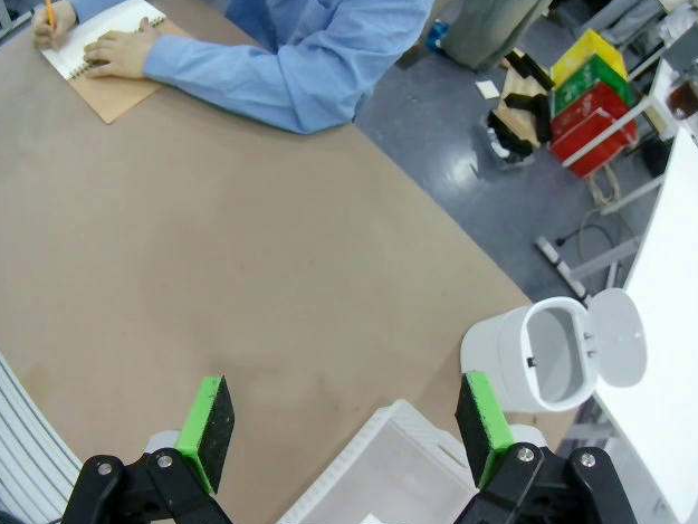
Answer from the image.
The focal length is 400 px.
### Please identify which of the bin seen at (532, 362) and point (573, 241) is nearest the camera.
Out of the bin seen at (532, 362) and point (573, 241), closest to the camera is the bin seen at (532, 362).

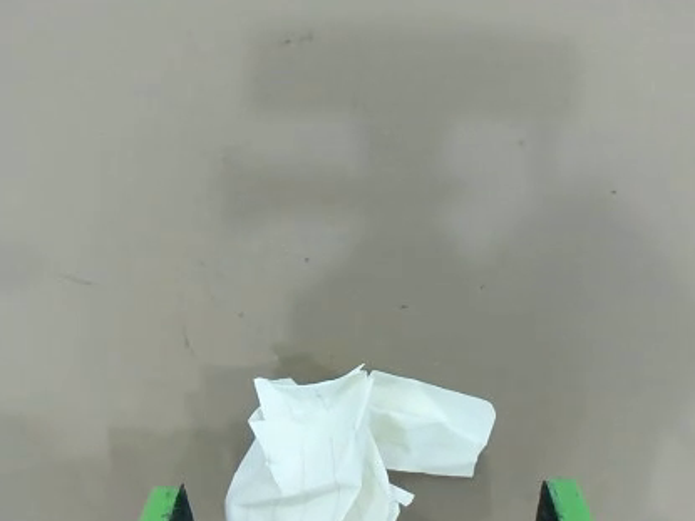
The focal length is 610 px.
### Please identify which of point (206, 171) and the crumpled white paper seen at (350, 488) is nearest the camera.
Out of point (206, 171) and the crumpled white paper seen at (350, 488), closest to the camera is the crumpled white paper seen at (350, 488).

